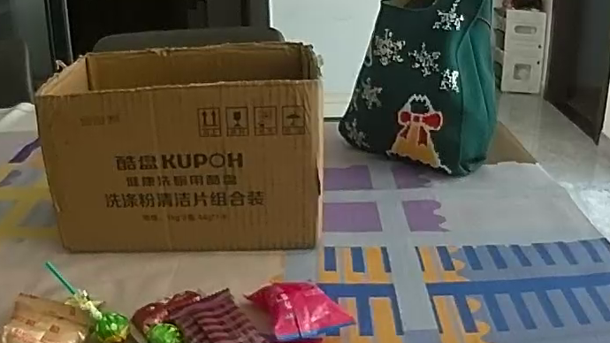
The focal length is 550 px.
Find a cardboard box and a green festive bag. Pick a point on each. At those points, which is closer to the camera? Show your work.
Cardboard box: at (171, 149), depth ≈ 42.3 cm
Green festive bag: at (423, 102), depth ≈ 56.6 cm
Depths: 42.3 < 56.6
Closer to the camera: cardboard box
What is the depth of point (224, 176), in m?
0.43
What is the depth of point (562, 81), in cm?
332.1
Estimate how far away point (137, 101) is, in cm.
40.3
